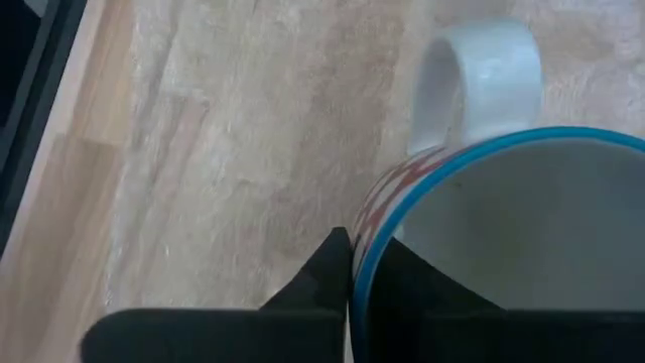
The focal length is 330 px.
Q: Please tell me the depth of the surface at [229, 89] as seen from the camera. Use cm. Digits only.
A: 19.3
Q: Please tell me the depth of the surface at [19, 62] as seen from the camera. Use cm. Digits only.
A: 18.6
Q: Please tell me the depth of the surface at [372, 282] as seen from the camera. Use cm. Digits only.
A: 8.1
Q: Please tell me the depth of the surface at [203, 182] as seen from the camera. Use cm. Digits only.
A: 18.6
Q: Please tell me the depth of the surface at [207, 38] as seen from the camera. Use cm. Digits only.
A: 19.6
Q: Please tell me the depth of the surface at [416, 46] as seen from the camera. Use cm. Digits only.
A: 20.5
